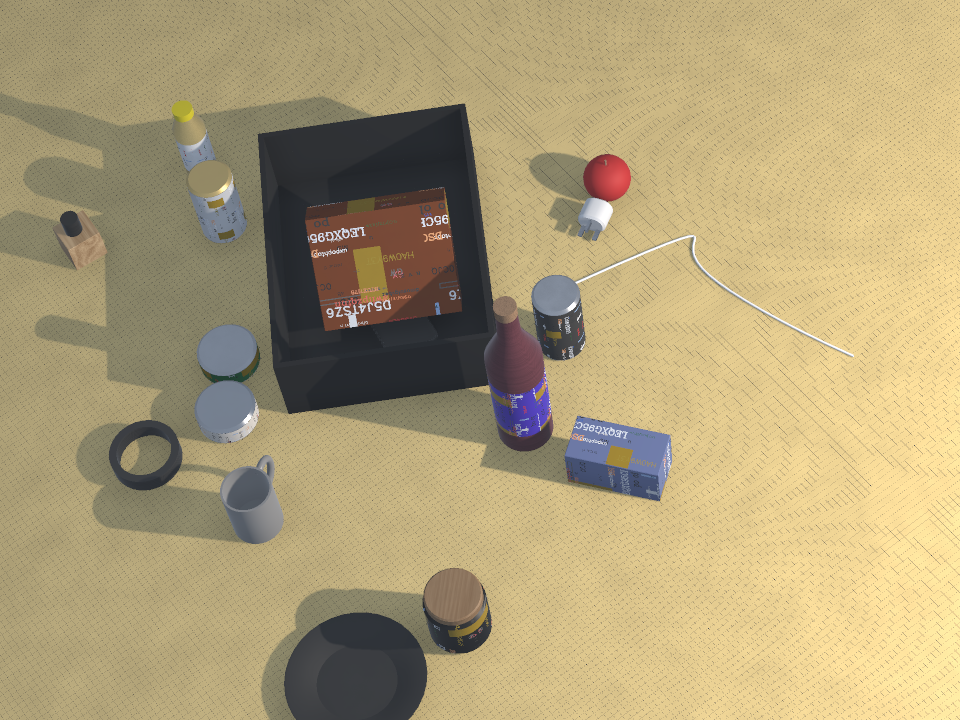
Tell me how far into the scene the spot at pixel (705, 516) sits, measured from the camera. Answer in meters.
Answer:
About 3.05 meters.
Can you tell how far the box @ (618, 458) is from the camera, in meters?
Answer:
About 3.03 meters.
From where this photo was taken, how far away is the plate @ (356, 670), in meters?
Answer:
About 2.98 meters.
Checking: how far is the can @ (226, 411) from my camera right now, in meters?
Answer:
About 3.17 meters.
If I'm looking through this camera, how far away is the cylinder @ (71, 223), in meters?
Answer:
About 3.32 meters.
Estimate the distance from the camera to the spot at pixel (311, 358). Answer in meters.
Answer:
About 3.10 meters.
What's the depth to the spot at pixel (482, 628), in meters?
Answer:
About 2.95 meters.
